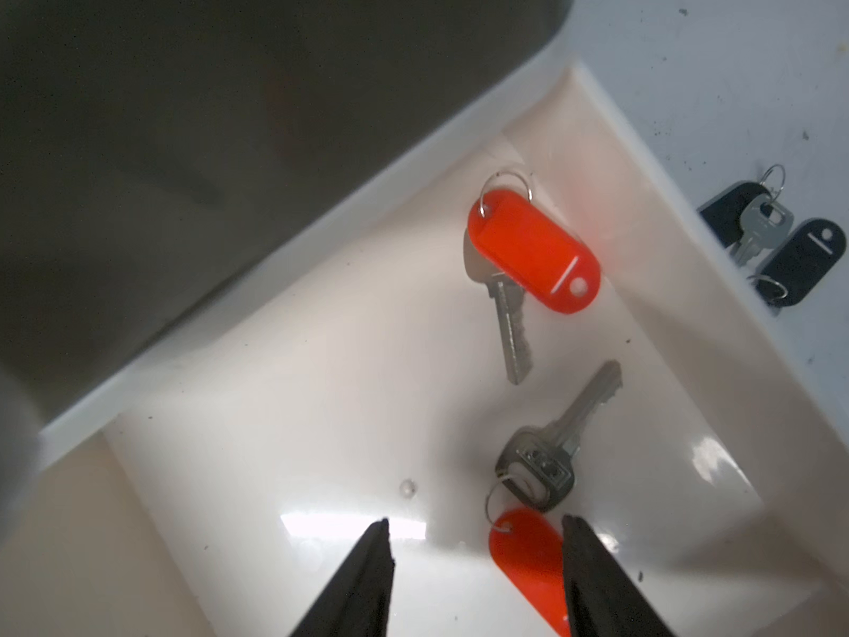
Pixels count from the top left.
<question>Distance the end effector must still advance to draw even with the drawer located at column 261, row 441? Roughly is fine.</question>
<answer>4 centimetres</answer>
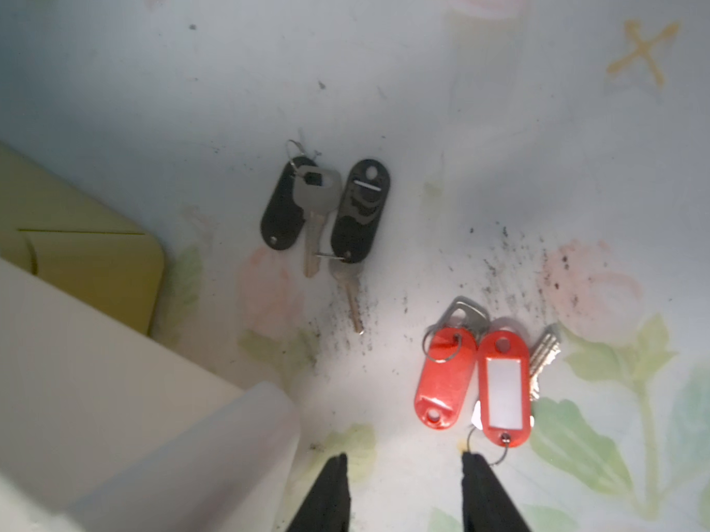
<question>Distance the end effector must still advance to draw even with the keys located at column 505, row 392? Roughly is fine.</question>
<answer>5 centimetres</answer>
